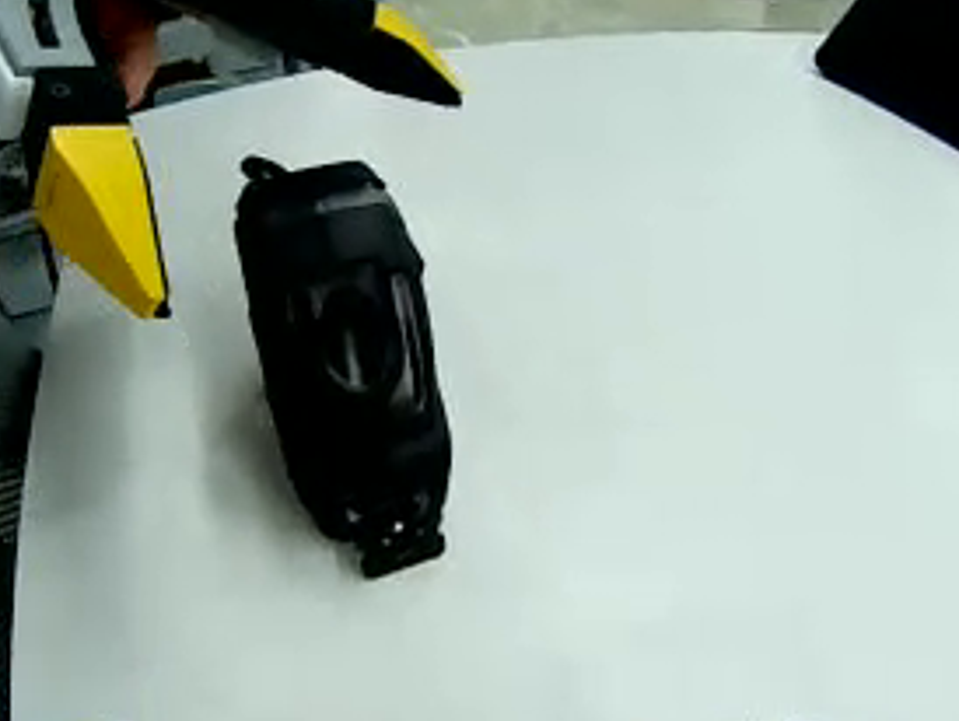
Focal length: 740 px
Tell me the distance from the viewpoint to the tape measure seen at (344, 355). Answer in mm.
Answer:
About 179 millimeters.
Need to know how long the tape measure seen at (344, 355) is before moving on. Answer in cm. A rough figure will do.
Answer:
Approximately 11 centimeters.
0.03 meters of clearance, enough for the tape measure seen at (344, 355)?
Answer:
No
